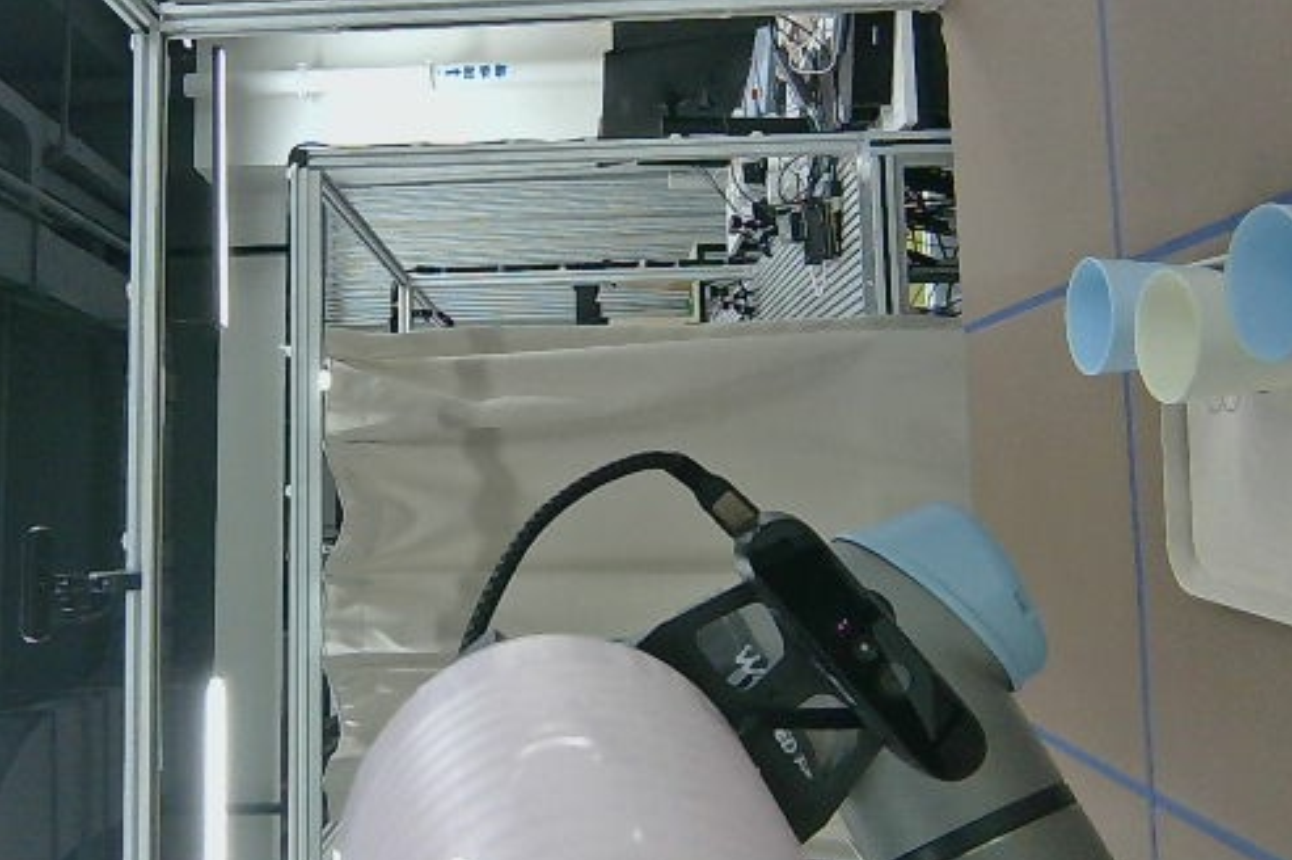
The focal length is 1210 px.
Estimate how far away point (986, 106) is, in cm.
123.6
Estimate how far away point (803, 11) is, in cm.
136.9
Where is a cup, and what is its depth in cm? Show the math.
Position in the image: (1282, 250)
Edge pixels: (1282, 205), (1282, 357)
Apparent span = 357 − 205 = 152 px
Actual span ≈ 7.2 cm
Distance from the camera = focal length × actual span / apparent span = 1210 × 7.2 / 152 = 57.3 cm
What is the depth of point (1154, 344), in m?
0.708
